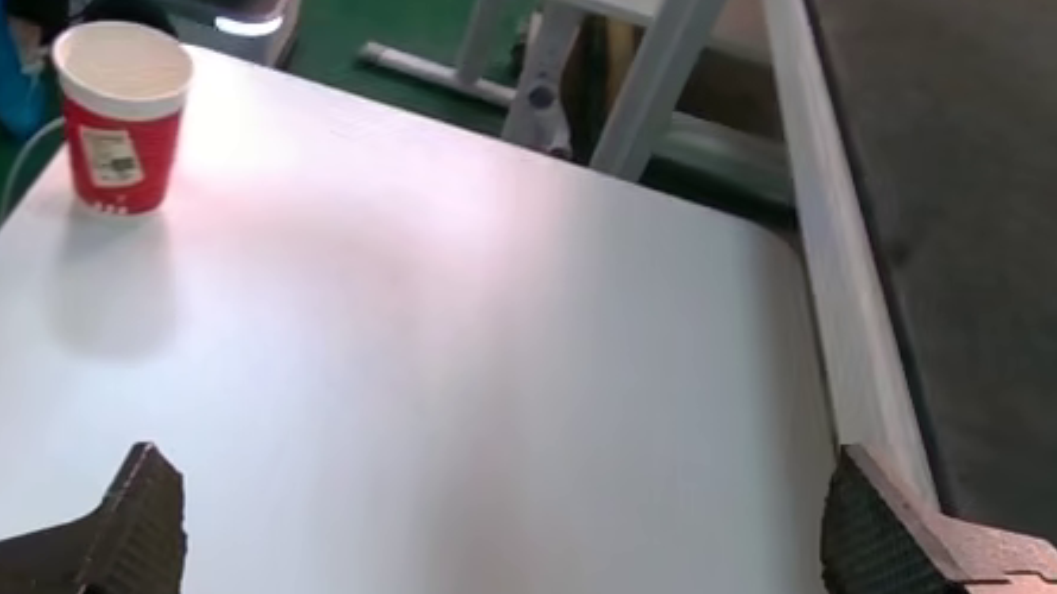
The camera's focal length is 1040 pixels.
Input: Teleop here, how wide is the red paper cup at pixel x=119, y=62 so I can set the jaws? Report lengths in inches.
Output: 2.9 inches
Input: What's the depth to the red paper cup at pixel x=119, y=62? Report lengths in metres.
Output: 0.680 metres
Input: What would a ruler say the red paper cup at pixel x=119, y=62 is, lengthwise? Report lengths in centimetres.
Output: 12.7 centimetres
